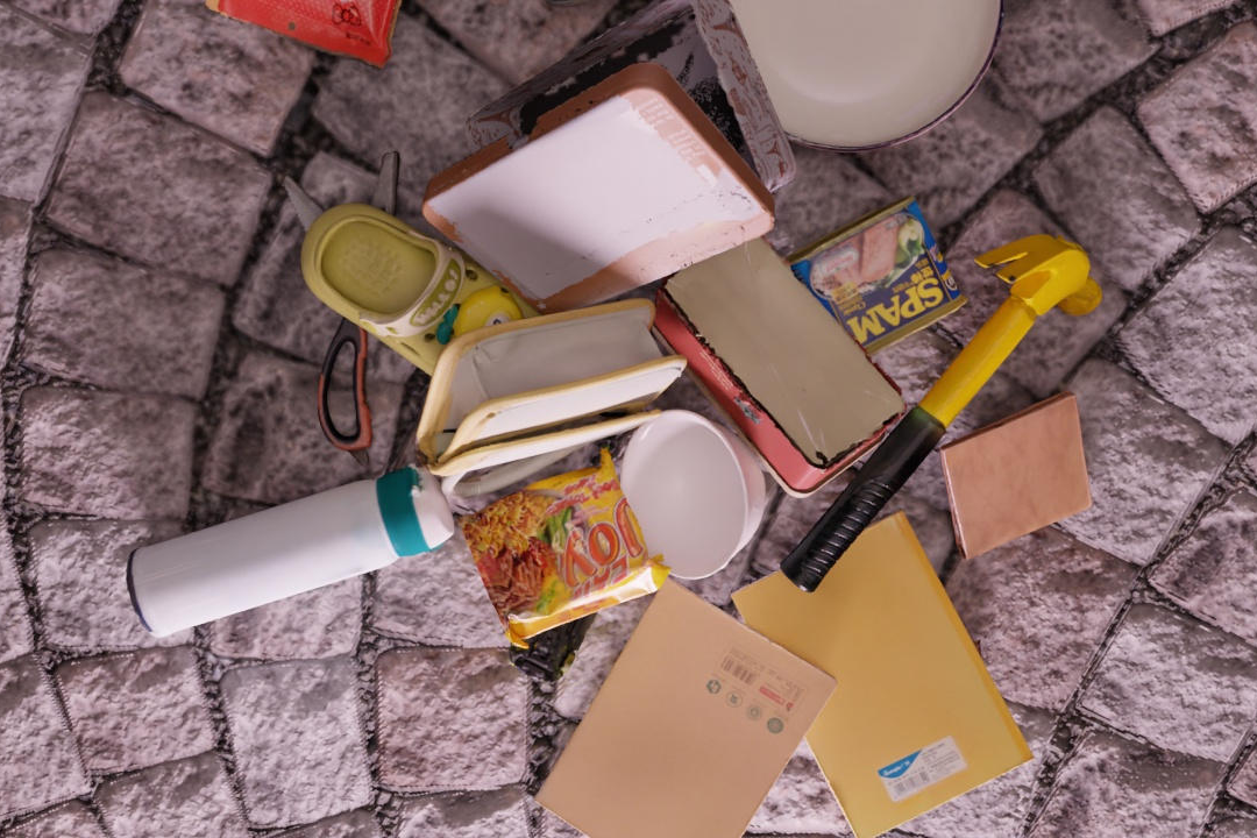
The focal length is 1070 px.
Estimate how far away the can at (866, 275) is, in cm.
74.6
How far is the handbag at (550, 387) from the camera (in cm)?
72.2
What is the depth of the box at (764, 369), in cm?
70.4
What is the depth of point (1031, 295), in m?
0.734
